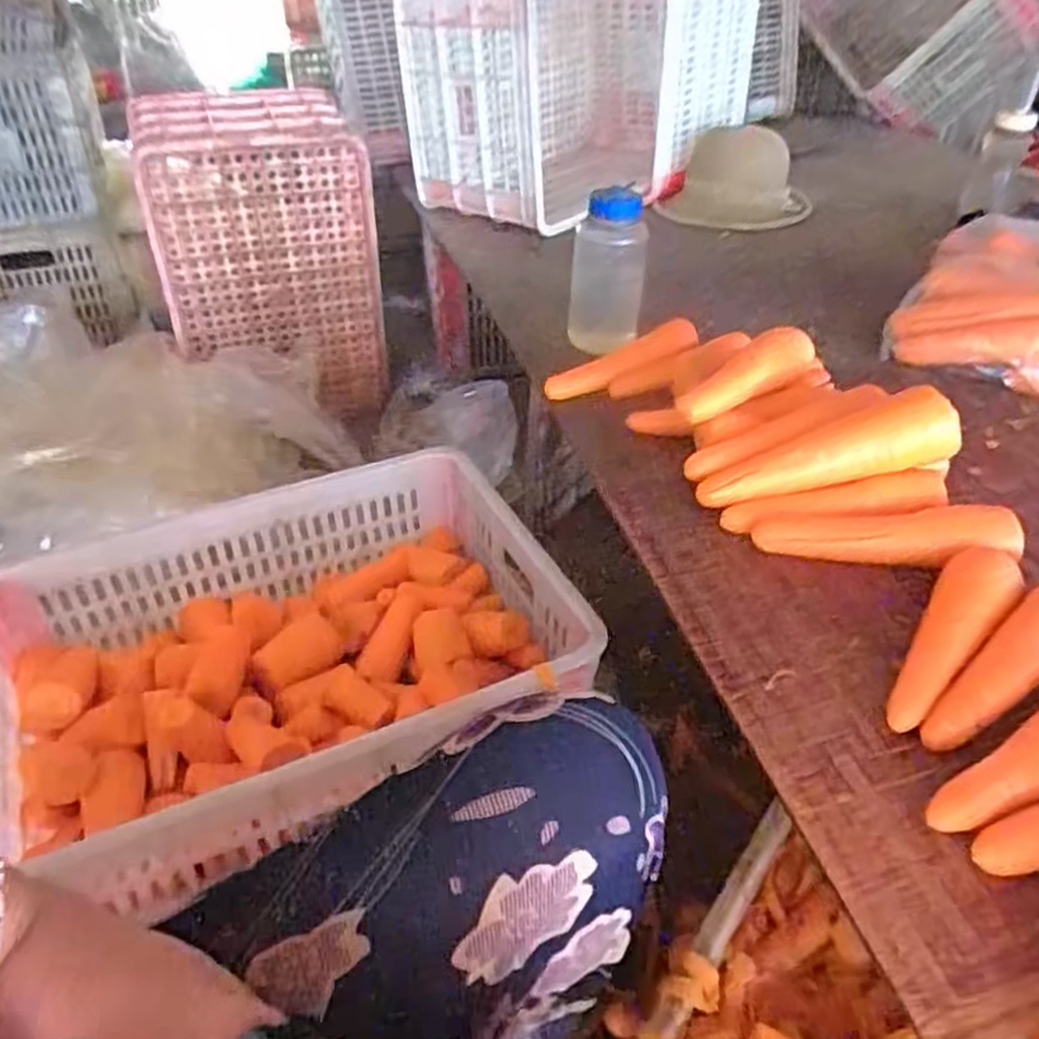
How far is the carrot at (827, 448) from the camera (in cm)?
68.0
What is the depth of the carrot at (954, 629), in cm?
55.9
